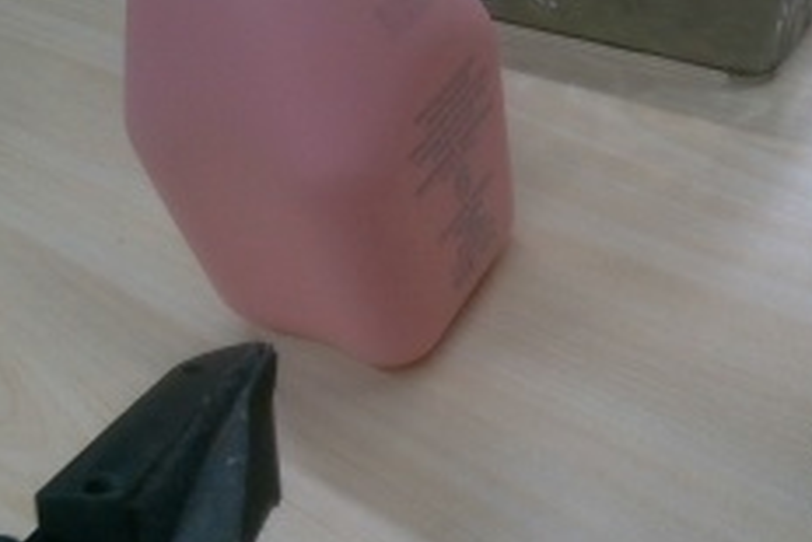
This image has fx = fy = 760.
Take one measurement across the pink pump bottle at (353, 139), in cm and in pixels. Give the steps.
True size: about 8.3 cm
Edges: (131, 139), (505, 139)
Apparent size = 505 - 131 = 374 px
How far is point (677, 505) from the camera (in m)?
0.163
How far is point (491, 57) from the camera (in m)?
0.170
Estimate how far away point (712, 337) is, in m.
0.191
